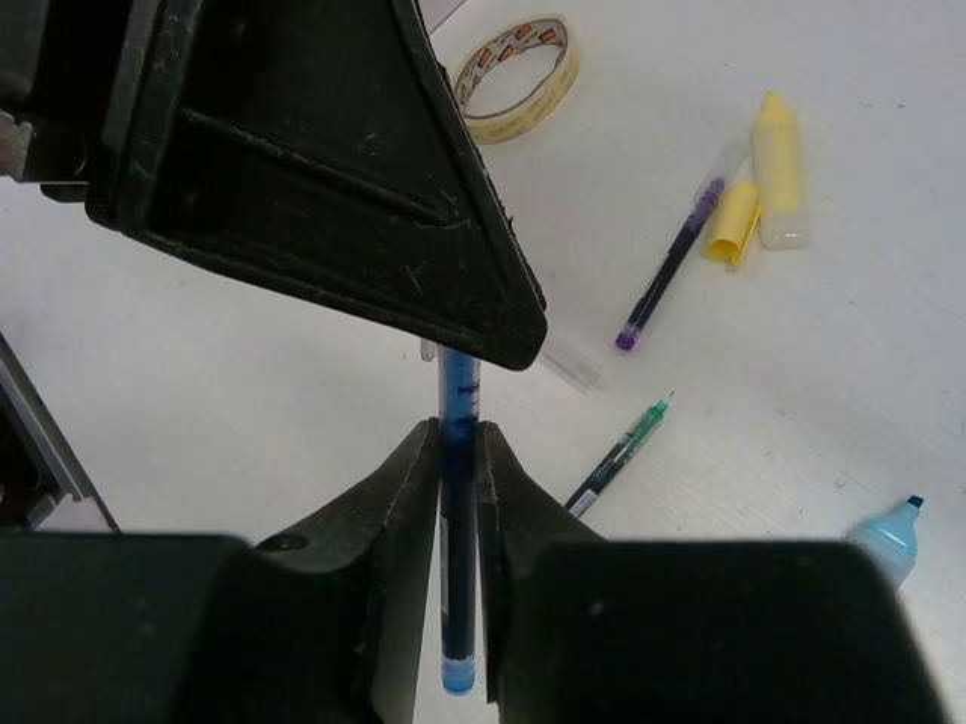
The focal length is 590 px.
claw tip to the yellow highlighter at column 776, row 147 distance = 0.28 m
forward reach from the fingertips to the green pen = 0.08 m
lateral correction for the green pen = right
